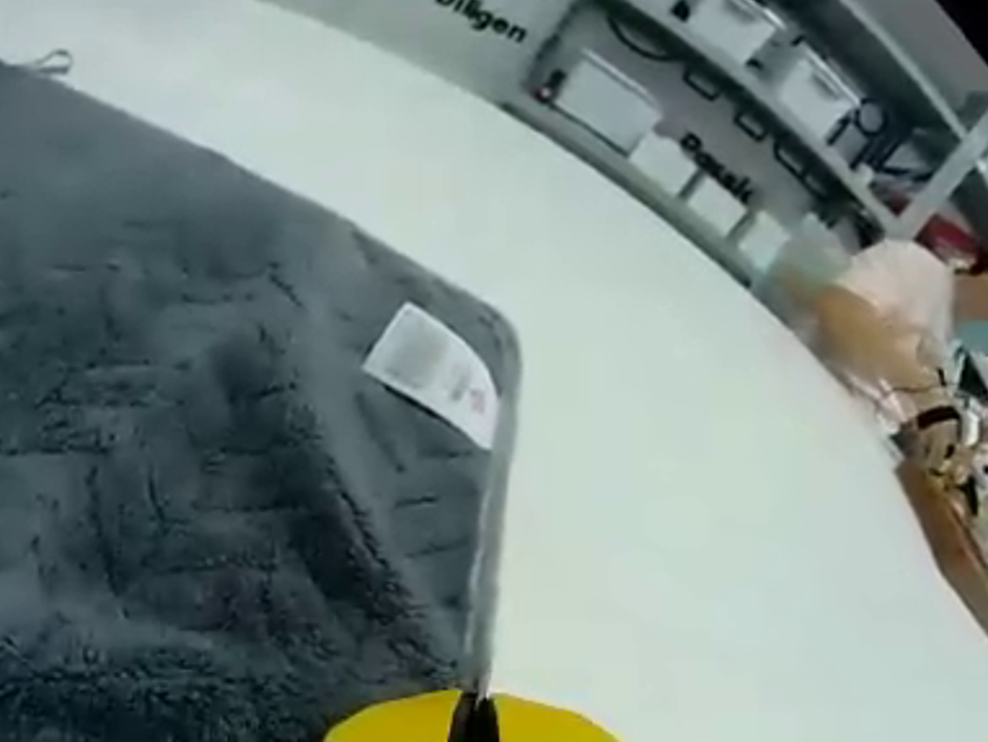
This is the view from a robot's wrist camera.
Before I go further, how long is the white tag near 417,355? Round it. 2 inches
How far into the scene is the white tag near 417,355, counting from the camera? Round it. 7 inches
